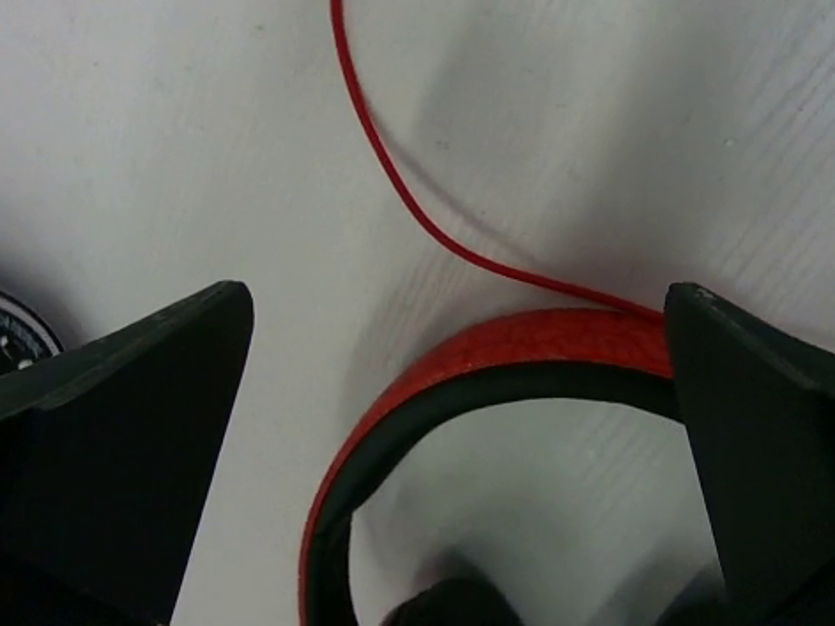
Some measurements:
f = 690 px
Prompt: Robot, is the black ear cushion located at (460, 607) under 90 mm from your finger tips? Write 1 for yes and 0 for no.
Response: 0

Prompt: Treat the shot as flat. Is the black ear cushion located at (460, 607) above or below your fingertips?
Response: below

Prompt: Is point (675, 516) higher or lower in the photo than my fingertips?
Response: lower

